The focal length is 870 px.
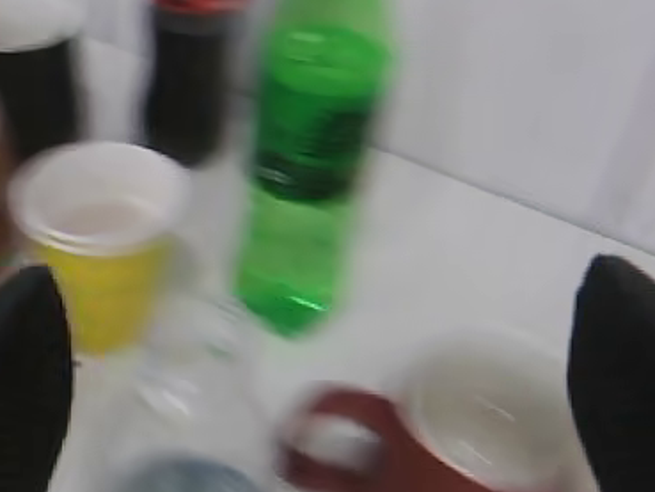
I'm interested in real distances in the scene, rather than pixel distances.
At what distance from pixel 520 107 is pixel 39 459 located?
507mm

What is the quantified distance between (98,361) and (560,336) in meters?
0.26

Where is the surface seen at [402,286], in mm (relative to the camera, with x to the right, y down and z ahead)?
(46, 25, 544)

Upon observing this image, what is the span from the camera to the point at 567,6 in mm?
518

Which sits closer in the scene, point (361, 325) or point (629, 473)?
point (629, 473)

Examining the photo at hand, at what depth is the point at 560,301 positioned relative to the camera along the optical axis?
54.2 centimetres

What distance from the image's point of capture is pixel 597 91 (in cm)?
54.2

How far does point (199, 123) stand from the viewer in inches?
22.56

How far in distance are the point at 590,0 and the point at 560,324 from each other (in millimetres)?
194

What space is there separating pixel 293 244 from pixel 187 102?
0.529 feet

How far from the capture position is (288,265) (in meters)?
0.46

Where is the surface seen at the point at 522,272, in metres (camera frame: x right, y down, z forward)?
(0.124, 0.017, 0.559)

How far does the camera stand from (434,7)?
562 millimetres

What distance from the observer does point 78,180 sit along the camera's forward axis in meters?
0.43

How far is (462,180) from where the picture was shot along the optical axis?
636 mm

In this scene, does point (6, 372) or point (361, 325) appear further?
point (361, 325)

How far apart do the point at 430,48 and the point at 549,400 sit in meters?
0.28

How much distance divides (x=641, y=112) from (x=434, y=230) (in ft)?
0.50

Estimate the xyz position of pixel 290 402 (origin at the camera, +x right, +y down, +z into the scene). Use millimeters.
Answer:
(-20, 82, 473)

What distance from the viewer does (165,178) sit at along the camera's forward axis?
44.2 centimetres
